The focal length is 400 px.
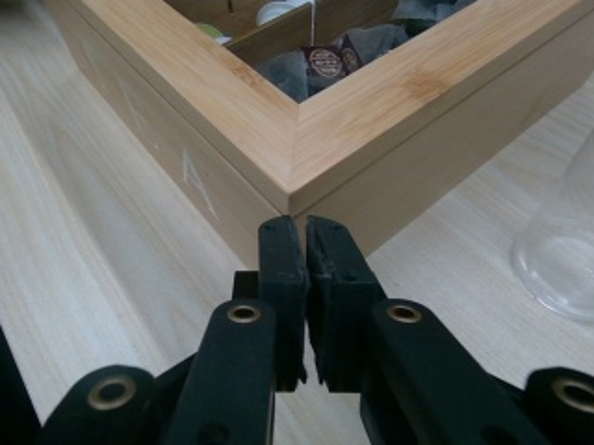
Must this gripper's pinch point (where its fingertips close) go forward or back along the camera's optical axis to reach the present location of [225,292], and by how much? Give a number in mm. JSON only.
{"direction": "forward", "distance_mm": 67}

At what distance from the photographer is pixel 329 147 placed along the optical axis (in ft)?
0.366

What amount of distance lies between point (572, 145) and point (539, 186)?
3.8 centimetres

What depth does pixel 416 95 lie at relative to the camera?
0.405 feet

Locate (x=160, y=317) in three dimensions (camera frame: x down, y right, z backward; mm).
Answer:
(42, -60, -172)

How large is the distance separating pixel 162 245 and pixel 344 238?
129mm

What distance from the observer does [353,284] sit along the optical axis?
7.3cm

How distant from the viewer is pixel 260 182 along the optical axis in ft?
0.319

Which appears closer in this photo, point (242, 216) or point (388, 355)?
point (388, 355)

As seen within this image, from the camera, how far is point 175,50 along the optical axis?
0.122 metres

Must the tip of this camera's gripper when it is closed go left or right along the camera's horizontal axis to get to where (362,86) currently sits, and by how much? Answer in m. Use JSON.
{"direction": "right", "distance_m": 0.021}

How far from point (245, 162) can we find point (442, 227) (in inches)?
4.86

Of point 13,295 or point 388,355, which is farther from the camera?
point 13,295

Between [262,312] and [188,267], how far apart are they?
127mm

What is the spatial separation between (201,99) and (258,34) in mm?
67

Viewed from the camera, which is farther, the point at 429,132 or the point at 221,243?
the point at 221,243

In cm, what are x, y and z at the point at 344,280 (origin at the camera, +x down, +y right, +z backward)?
(1.1, 0.8, -7.4)

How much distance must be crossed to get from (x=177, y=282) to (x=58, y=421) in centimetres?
13.6

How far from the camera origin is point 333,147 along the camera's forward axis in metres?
0.112

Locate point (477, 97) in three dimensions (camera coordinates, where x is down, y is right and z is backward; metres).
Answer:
(-0.041, 0.059, -0.137)

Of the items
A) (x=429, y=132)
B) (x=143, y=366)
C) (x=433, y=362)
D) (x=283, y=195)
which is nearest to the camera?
(x=433, y=362)

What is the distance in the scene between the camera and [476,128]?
17.0 cm

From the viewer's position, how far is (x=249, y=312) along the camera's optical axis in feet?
0.226

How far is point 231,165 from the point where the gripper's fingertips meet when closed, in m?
0.028

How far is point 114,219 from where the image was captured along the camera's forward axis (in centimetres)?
20.0

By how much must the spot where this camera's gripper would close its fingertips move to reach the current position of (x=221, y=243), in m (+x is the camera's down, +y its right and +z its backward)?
(0.004, -0.036, -0.081)

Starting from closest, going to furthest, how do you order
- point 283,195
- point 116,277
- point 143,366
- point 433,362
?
1. point 433,362
2. point 283,195
3. point 143,366
4. point 116,277
